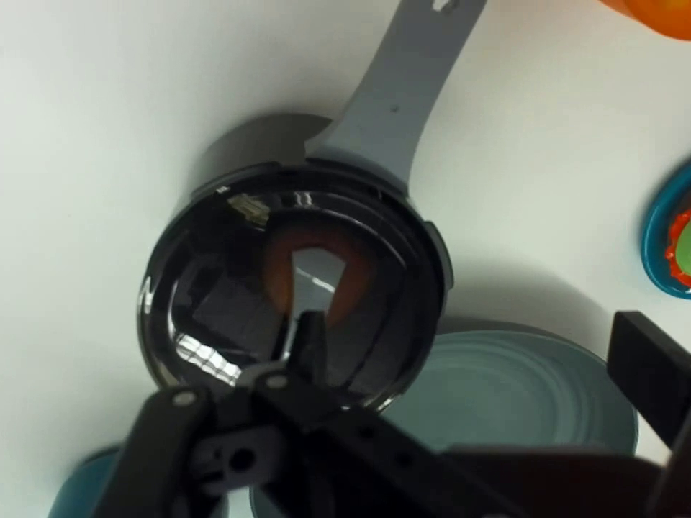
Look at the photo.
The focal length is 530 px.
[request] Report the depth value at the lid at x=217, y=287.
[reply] 19.6cm
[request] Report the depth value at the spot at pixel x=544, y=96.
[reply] 25.8cm
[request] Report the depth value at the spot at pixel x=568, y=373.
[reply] 33.5cm
